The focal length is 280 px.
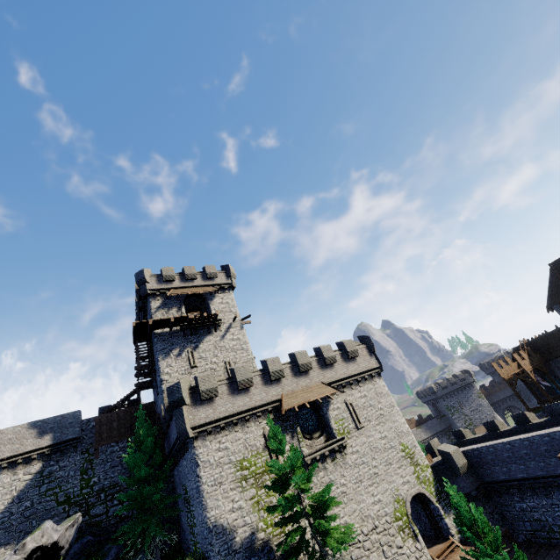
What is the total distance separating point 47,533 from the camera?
16049 mm

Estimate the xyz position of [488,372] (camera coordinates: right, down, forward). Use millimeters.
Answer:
(57300, 26063, 77181)

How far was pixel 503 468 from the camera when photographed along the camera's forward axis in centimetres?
2312

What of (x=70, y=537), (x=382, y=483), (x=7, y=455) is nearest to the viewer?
(x=70, y=537)

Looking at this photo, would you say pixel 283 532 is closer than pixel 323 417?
Yes

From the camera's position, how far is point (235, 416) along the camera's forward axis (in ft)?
70.7

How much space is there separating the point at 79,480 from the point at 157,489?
30.9ft

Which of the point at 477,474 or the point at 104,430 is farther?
the point at 104,430

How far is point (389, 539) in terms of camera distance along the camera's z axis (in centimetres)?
2021

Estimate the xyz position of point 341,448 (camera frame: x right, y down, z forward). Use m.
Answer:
(5.12, 14.23, 23.26)

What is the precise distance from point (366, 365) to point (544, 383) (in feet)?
88.7

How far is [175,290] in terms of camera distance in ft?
106

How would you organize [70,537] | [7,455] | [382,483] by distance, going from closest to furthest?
[70,537], [382,483], [7,455]

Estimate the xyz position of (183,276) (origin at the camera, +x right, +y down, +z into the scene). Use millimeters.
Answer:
(-11755, -119, 33927)

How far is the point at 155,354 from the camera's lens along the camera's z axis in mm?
28056

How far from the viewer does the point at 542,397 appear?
40.5 metres

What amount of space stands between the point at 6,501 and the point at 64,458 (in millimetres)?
4331

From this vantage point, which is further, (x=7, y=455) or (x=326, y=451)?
(x=7, y=455)

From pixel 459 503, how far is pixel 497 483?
39.3 feet

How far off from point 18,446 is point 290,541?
26255 mm

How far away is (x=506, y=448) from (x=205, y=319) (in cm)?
2950

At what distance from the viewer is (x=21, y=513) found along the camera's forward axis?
77.0 ft

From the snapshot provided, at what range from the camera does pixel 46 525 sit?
16.3 meters
